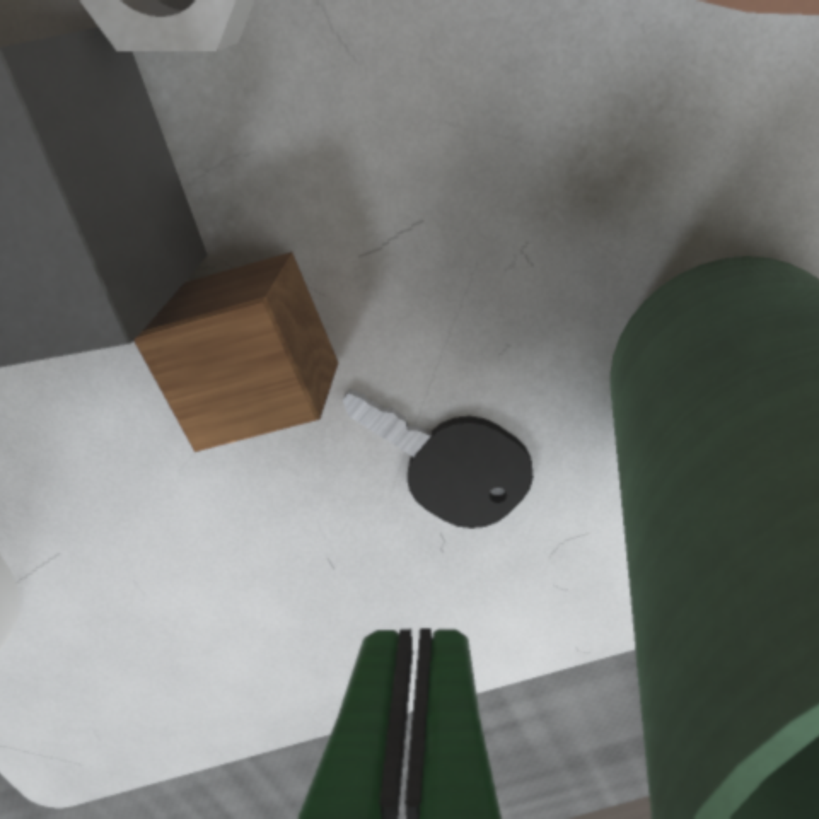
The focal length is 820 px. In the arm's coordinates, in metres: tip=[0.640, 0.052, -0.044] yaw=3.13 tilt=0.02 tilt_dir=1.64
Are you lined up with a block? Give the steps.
Block: pixel (241, 354)
Going straight down, the gripper lands at: (432, 449)
Error right in the image ~ -0.029 m
Error up in the image ~ 0.033 m
Image right, in the arm's axes = (cos(yaw), sin(yaw)) = (cos(3.13), sin(3.13)) = (-1.000, 0.012)
Image up, in the arm's axes = (-sin(yaw), cos(yaw)) = (-0.012, -1.000)
Move = error right * image right + error up * image up = -0.029 * (-1.000, 0.012) + 0.033 * (-0.012, -1.000) = (0.029, -0.033) m
Target = tip + move = (0.640, 0.052) + (0.029, -0.033) = (0.669, 0.019) m
Length of the move = sqrt(0.029**2 + (-0.033)**2) = 0.044 m
Lined up (within 0.02 m)? 0.044 >= 0.02, so no
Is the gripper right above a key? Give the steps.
Key: pixel (454, 463)
Going straight down, the gripper lands at: (432, 449)
Error right in the image ~ 0.005 m
Error up in the image ~ -0.003 m
Image right, in the arm's axes = (cos(yaw), sin(yaw)) = (cos(3.13), sin(3.13)) = (-1.000, 0.012)
Image up, in the arm's axes = (-sin(yaw), cos(yaw)) = (-0.012, -1.000)
Move = error right * image right + error up * image up = 0.005 * (-1.000, 0.012) + (-0.003) * (-0.012, -1.000) = (-0.005, 0.003) m
Target = tip + move = (0.640, 0.052) + (-0.005, 0.003) = (0.635, 0.055) m
Length of the move = sqrt((-0.005)**2 + 0.003**2) = 0.006 m
Lined up (within 0.02 m)? 0.006 < 0.02, so yes
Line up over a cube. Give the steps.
Cube: pixel (60, 203)
Going straight down, the gripper lands at: (432, 449)
Error right in the image ~ -0.045 m
Error up in the image ~ 0.062 m
Image right, in the arm's axes = (cos(yaw), sin(yaw)) = (cos(3.13), sin(3.13)) = (-1.000, 0.012)
Image up, in the arm's axes = (-sin(yaw), cos(yaw)) = (-0.012, -1.000)
Move = error right * image right + error up * image up = -0.045 * (-1.000, 0.012) + 0.062 * (-0.012, -1.000) = (0.044, -0.063) m
Target = tip + move = (0.640, 0.052) + (0.044, -0.063) = (0.684, -0.011) m
Length of the move = sqrt(0.044**2 + (-0.063)**2) = 0.077 m
Lined up before the move (within 0.02 m)? 0.077 >= 0.02, so no
